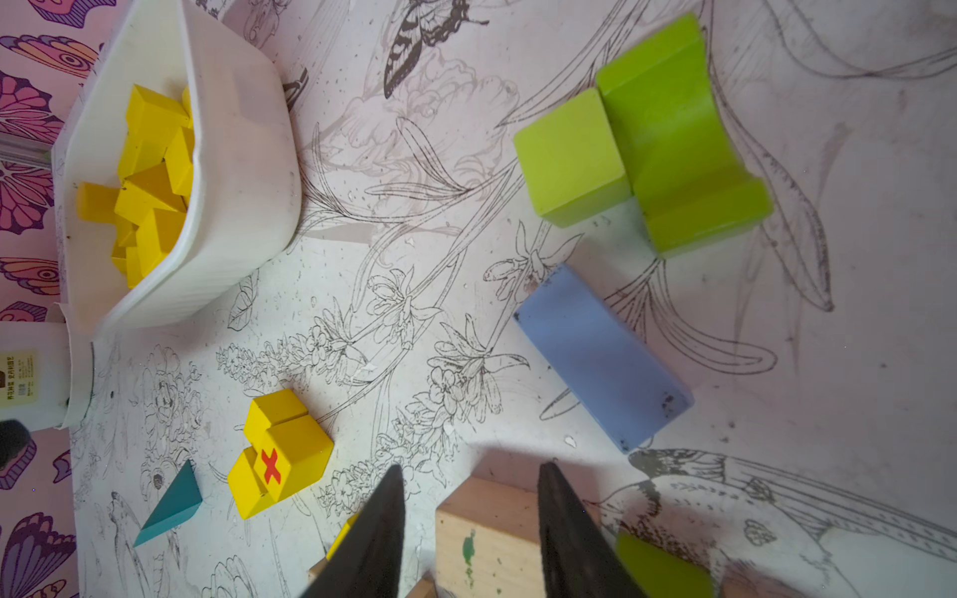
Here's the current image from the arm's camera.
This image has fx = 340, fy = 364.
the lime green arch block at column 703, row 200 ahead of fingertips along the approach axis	3 cm.
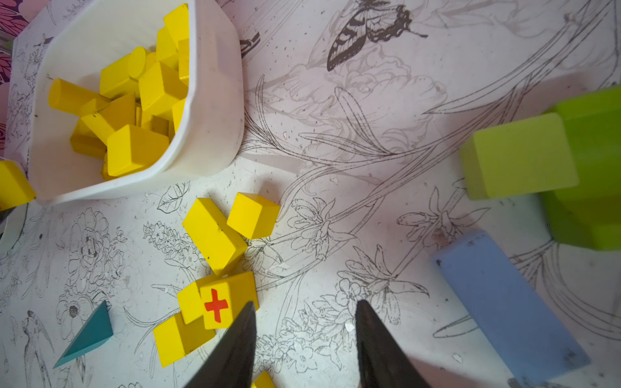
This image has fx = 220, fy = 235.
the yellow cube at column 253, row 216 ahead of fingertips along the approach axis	7 cm.
